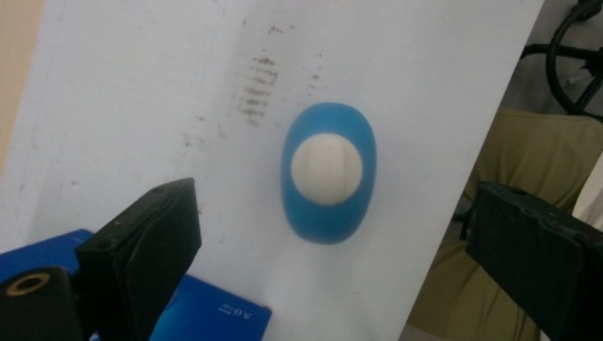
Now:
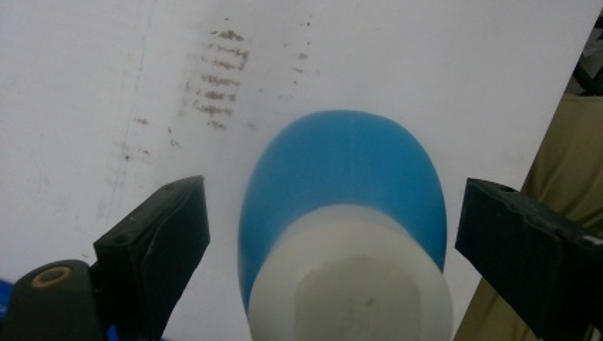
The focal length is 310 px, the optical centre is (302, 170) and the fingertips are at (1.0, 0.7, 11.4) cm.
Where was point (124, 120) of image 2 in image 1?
[187, 117]
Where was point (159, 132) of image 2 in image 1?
[212, 127]
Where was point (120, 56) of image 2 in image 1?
[188, 72]
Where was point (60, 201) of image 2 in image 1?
[136, 173]
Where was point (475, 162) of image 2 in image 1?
[435, 154]
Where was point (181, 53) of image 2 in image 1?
[231, 72]
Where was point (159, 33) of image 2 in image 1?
[217, 58]
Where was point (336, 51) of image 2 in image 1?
[339, 74]
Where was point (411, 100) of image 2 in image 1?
[390, 108]
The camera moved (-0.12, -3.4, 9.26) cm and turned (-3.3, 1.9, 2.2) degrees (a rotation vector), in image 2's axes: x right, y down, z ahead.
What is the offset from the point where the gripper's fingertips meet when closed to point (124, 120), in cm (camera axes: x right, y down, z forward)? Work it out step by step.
Match in image 1: (187, 117)
Lens distortion: small
With the camera's turn undone = (187, 117) rotated by (3.3, -1.9, -2.2) degrees = (171, 102)
Shift in x = 171 − 124 = 47 px
Pixels from centre = 171 − 302 = -131 px
Depth = (focal length × move right − pixels from centre × move ahead) / shift = (310 × (-0.12) − (-131) × 9.26) / 47 = (-37.2 − (-1213.06)) / 47 = 1175.86 / 47 = 25.0 cm
Right of the camera = (x − centre x) × depth / focal length = (124 − 302) × 25.0 / 310 = -14.4 cm
Down from the camera = (y − centre y) × depth / focal length = (120 − 170) × 25.0 / 310 = -4.0 cm
Offset = (right, down, depth) − fingertips = (-14.4, -4.0, 25.0) − (1.0, 0.7, 11.4) = (-15.4, -4.7, 13.6) cm
Would the fingertips close on that exact spot? no
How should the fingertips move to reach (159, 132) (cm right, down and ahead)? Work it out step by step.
Match in image 1: (212, 127)
Lens distortion: small
With the camera's turn undone = (212, 127) rotated by (3.3, -1.9, -2.2) degrees = (198, 112)
Shift in x = 198 − 159 = 39 px
Pixels from centre = 198 − 302 = -104 px
Depth = (focal length × move right − pixels from centre × move ahead) / shift = (310 × (-0.12) − (-104) × 9.26) / 39 = (-37.2 − (-963.04)) / 39 = 925.84 / 39 = 23.7 cm
Right of the camera = (x − centre x) × depth / focal length = (159 − 302) × 23.7 / 310 = -10.9 cm
Down from the camera = (y − centre y) × depth / focal length = (132 − 170) × 23.7 / 310 = -2.9 cm
Offset = (right, down, depth) − fingertips = (-10.9, -2.9, 23.7) − (1.0, 0.7, 11.4) = (-11.9, -3.6, 12.3) cm
Would the fingertips close on that exact spot? no
